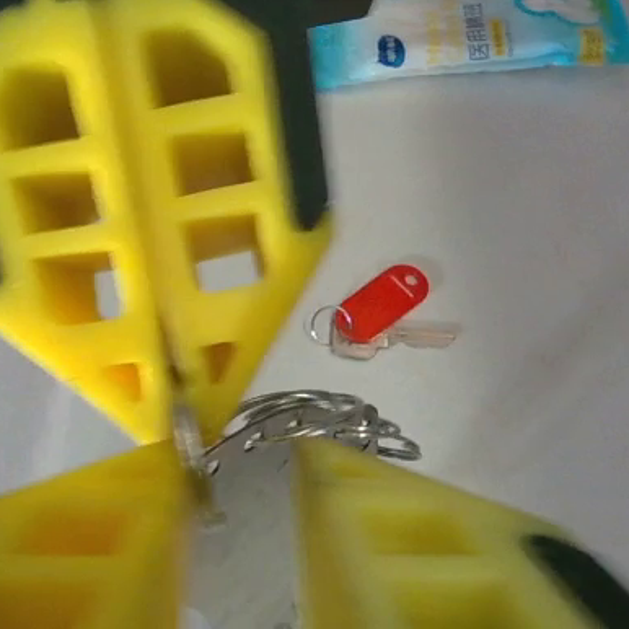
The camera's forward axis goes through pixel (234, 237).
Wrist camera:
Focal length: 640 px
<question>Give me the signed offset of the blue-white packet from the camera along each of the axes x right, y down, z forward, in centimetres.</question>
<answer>15.8, -12.3, 35.4</answer>
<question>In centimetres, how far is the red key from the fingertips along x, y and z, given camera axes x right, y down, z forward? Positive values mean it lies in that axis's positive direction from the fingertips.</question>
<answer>6.1, -0.1, 19.3</answer>
